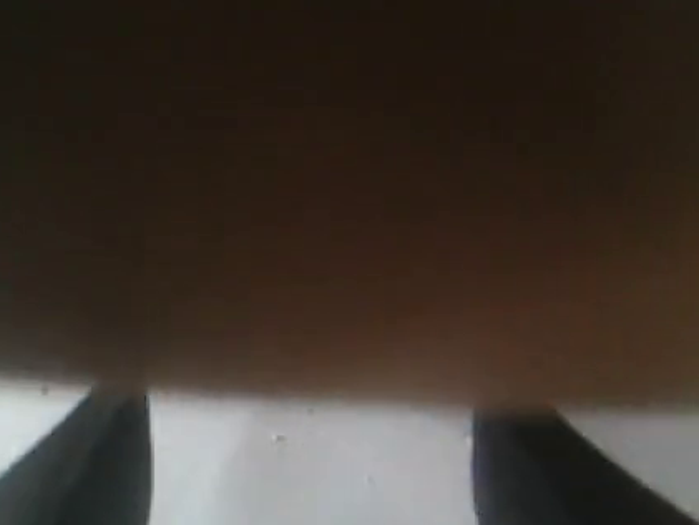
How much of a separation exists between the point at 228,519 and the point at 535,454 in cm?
7.1

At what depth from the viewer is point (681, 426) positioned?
0.531ft

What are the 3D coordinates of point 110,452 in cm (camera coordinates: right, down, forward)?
(-2.8, 2.2, 9.8)

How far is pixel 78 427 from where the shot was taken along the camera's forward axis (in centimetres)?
9.7

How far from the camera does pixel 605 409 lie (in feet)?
0.53

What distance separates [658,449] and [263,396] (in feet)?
0.24

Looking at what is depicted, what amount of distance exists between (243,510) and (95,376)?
0.121 feet

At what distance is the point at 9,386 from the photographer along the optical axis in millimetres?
152

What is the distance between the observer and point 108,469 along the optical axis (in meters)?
0.10

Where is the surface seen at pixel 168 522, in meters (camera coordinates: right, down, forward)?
(-0.032, 0.046, 0.149)

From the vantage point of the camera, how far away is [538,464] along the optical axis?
0.316 ft

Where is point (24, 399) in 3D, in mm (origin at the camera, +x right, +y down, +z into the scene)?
(-59, 25, 151)

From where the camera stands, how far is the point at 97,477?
9.3cm

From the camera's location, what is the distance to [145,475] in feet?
0.39

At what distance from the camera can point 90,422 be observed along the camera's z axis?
0.10 m
